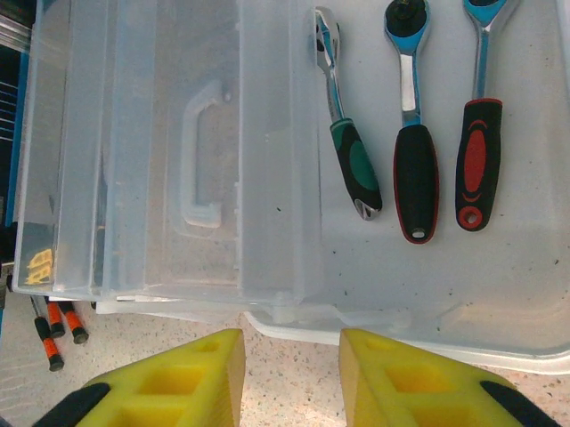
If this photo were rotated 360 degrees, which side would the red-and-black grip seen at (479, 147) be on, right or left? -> right
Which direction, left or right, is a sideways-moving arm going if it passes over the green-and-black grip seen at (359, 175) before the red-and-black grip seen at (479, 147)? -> right
